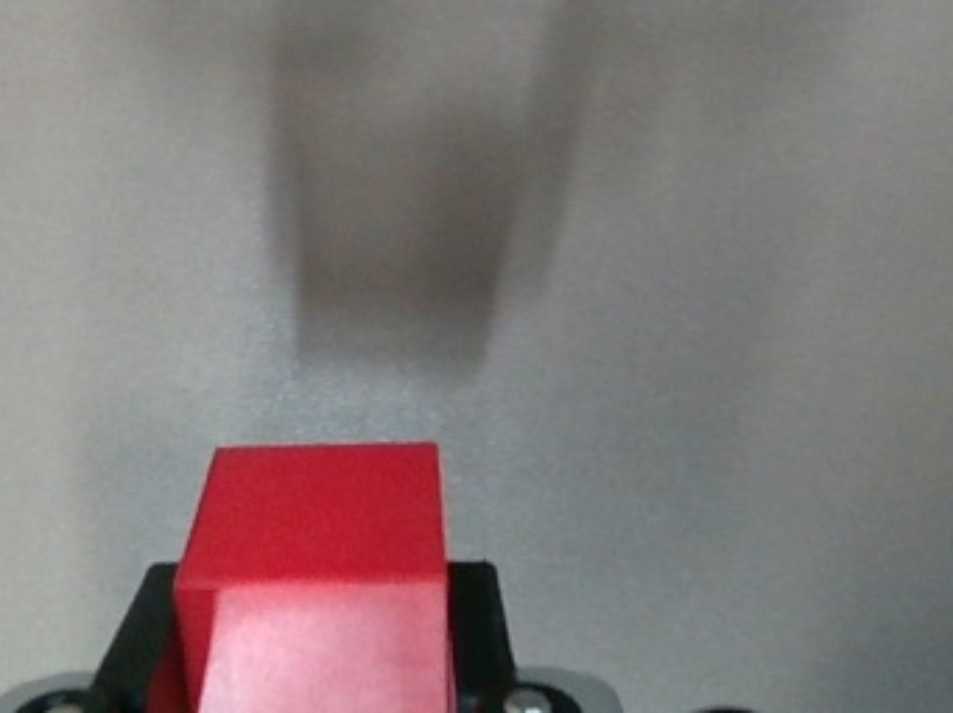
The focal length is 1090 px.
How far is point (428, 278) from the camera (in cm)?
20.4
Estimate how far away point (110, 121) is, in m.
0.196
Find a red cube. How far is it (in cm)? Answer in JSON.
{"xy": [314, 569], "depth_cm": 14.1}
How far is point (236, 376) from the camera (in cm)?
21.4
